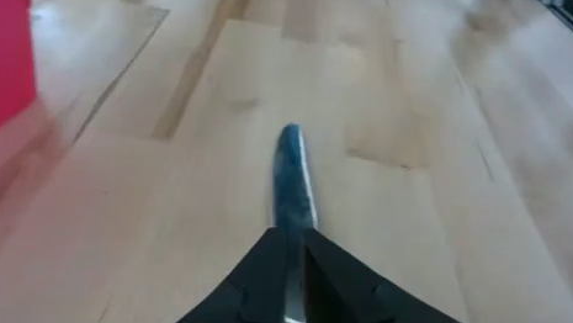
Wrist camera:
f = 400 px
Estimate the real-world distance between the point at 463,69 and the point at 85,190. [centimeters]
Approximately 27.2 cm
Roughly how far is the utensil at 291,184 from the point at 462,157 in the actual scene (centimeters)?
Approximately 10.4 cm
Find the distance between the utensil at 291,184 and the camera. [centimeters]
Approximately 18.2 cm
Estimate depth: the point at 238,297. [centimeters]
Approximately 6.6 cm
Which is closer to the camera if you compare the point at 51,68 and the point at 85,190?
The point at 85,190
Tell me the distance between the camera and the point at 3,11. [centimeters]
Approximately 16.0 cm
Say the depth of the point at 494,291. [centimeters]
Approximately 16.1 cm
